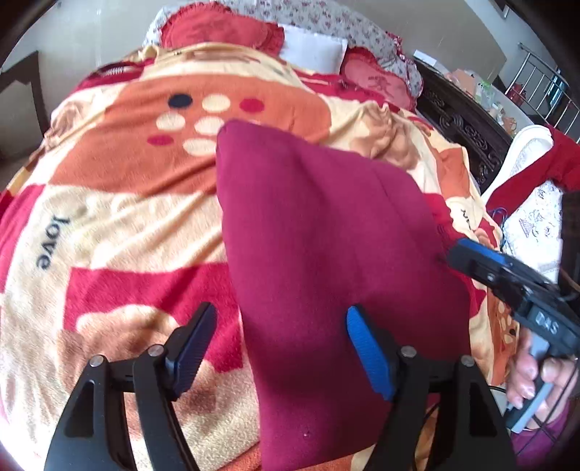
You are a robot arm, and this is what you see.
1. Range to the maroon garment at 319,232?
136 mm
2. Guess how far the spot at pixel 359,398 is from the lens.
94 mm
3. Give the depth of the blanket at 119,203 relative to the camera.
164 mm
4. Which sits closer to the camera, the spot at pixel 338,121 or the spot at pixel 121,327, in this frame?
the spot at pixel 121,327
